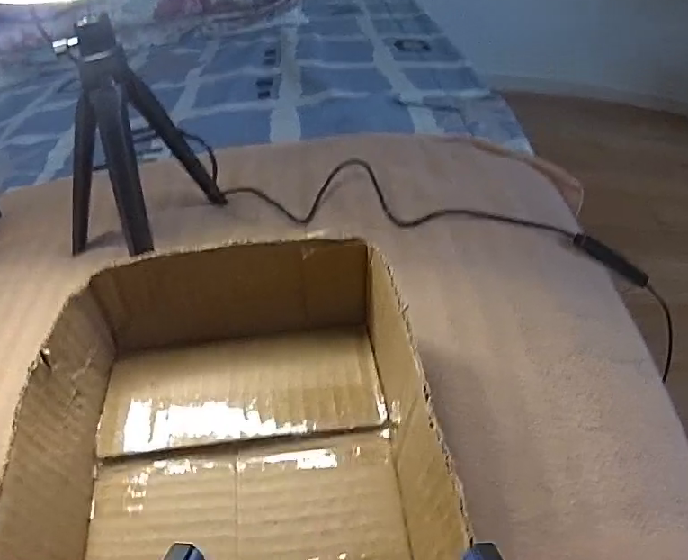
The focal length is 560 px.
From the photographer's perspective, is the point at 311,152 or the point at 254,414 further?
the point at 311,152

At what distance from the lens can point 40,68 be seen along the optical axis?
0.97 metres

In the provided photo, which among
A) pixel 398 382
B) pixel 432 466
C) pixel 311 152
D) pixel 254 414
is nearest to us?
pixel 432 466

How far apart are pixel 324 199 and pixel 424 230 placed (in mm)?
88

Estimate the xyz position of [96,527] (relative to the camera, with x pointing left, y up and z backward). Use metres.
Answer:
(0.122, -0.115, -0.230)

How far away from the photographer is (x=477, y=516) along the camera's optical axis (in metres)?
0.24

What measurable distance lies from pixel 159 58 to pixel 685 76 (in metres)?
1.58

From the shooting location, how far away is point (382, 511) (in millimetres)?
233

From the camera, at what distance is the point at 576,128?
1.40m

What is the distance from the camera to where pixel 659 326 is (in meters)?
0.80

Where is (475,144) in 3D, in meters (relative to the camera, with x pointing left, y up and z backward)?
(-0.130, 0.140, -0.538)

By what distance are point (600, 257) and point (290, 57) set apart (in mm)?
623

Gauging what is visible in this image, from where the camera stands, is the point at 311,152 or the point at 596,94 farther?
the point at 596,94

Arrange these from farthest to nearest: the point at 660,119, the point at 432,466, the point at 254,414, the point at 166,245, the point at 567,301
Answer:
1. the point at 660,119
2. the point at 166,245
3. the point at 567,301
4. the point at 254,414
5. the point at 432,466

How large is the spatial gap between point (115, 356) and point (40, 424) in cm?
9.1

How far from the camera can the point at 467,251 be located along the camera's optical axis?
1.305 ft

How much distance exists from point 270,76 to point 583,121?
1049mm

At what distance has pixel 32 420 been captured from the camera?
0.22 m

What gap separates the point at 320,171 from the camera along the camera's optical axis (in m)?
0.49

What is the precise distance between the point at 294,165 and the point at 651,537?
0.41m

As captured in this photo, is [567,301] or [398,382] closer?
[398,382]

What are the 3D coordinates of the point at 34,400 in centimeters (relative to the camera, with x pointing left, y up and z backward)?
(14.6, -5.0, -22.7)

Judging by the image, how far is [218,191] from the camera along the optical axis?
18.29 inches
